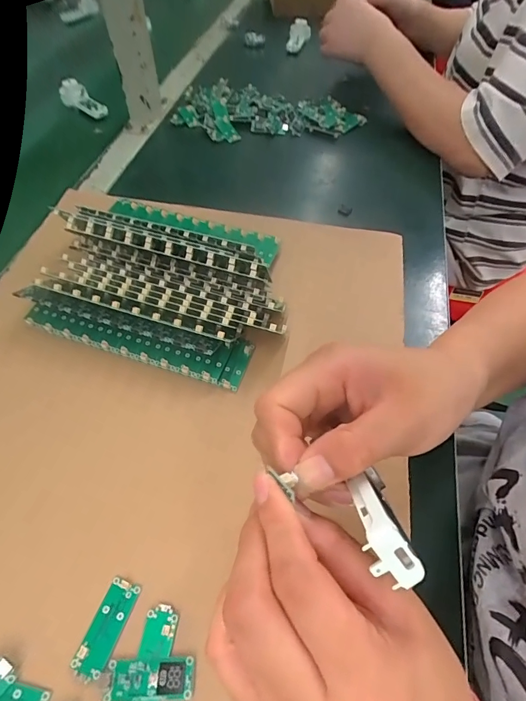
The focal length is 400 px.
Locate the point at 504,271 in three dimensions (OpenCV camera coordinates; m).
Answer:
(0.445, -0.145, 0.734)

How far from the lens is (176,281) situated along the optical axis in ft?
1.110

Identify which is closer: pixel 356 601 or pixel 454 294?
pixel 356 601

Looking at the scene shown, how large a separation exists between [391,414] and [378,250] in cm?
30.3

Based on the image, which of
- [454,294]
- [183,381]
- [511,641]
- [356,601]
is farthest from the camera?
[454,294]

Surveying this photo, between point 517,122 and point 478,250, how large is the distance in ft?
0.841

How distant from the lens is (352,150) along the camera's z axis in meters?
0.580

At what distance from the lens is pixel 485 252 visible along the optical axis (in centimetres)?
71.0

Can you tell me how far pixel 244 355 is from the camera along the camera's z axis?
347 mm

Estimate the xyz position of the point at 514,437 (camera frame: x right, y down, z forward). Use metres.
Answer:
(0.206, 0.071, 0.325)

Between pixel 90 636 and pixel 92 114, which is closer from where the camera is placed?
pixel 90 636

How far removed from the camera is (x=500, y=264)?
72.4 cm

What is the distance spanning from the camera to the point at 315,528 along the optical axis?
156 millimetres

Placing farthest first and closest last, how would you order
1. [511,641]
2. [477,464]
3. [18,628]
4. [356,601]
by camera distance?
[477,464], [18,628], [511,641], [356,601]

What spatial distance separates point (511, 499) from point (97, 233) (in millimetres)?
361

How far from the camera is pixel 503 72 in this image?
18.71 inches

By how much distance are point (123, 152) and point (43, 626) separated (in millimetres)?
531

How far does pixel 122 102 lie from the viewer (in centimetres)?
58.1

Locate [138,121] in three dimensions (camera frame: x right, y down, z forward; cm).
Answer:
(-18.1, -33.2, 57.6)

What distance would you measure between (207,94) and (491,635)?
0.707m

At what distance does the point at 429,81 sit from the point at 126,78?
0.418 m

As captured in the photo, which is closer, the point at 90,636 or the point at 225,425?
the point at 90,636

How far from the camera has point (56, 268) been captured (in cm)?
35.1
